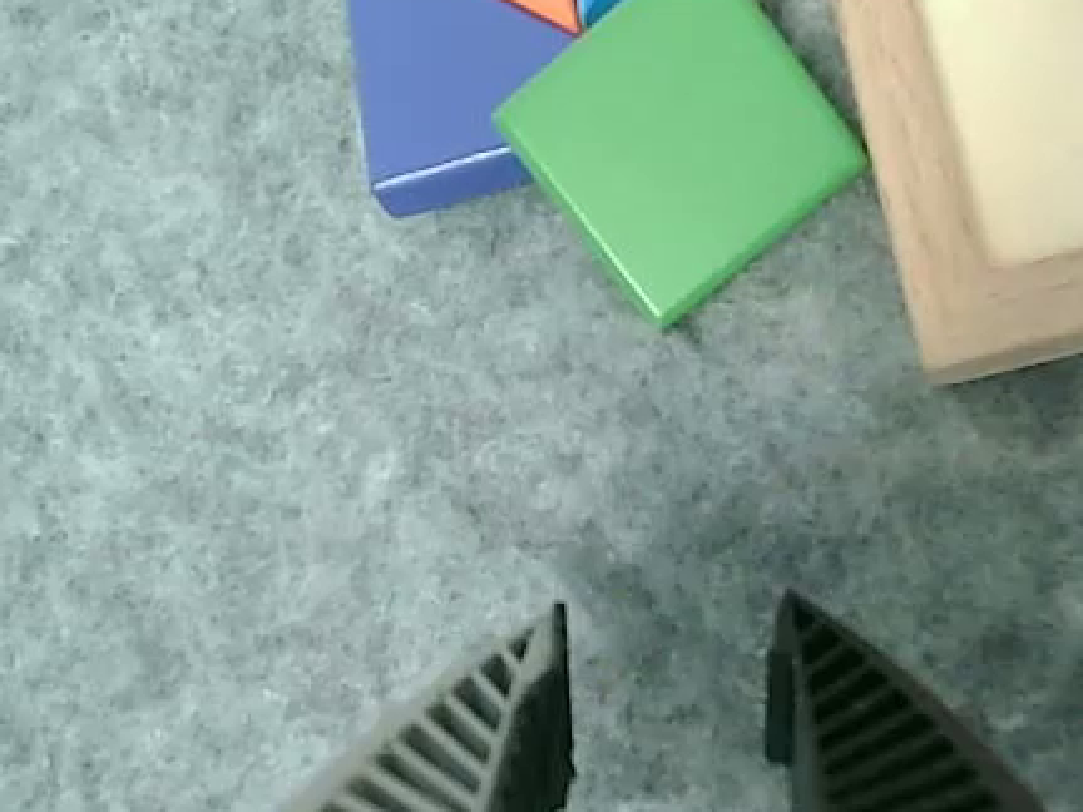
Question: Estimate depth: the blue triangle at (444, 51). (in cm) A rough figure will do. Don't use digits.
Answer: sixteen centimetres

Question: Planning a pinch grasp on the green square: how wide is it? (in cm) A rough figure will do. Don't use digits.
Answer: three centimetres

Question: The green square — depth? (in cm) A rough figure will do. Don't use digits.
Answer: fourteen centimetres

